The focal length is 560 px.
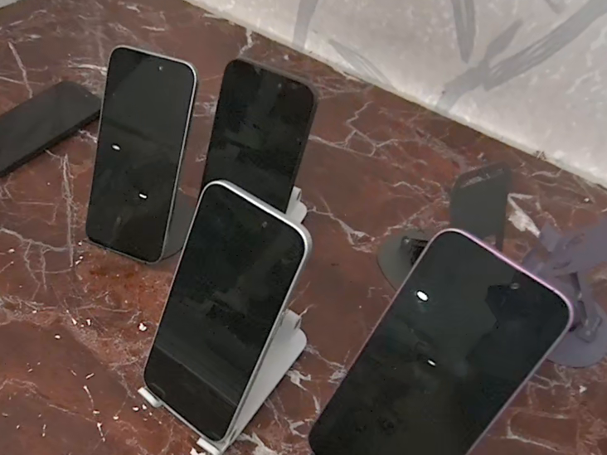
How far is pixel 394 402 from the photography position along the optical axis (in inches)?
12.10

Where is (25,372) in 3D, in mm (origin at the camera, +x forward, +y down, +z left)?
(369, 98, 202)

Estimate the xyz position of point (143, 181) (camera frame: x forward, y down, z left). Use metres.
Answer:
(0.418, -0.032, 0.125)

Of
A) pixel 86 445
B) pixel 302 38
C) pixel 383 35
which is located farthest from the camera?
pixel 302 38

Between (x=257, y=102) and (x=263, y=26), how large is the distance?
1.407ft

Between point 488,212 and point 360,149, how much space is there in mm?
185

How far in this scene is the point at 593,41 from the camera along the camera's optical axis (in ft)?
2.001

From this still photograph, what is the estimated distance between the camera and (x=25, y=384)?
363 millimetres

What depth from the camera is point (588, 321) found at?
1.549 ft

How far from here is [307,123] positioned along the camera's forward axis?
15.47 inches

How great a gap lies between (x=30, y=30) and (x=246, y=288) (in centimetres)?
54.5

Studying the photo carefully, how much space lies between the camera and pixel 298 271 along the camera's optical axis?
303mm

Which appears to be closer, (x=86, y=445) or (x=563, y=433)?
(x=86, y=445)

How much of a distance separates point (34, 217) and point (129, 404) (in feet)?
0.654

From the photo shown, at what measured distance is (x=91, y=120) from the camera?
0.567 m

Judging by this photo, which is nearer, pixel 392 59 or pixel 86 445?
pixel 86 445

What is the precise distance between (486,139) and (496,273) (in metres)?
0.392

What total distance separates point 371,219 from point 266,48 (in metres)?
0.292

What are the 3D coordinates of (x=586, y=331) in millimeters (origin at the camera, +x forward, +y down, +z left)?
(475, 78, -213)

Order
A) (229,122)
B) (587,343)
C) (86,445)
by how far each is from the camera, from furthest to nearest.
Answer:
1. (587,343)
2. (229,122)
3. (86,445)

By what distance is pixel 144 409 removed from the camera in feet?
1.212

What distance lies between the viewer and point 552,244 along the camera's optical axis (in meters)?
0.489

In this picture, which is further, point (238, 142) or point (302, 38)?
point (302, 38)
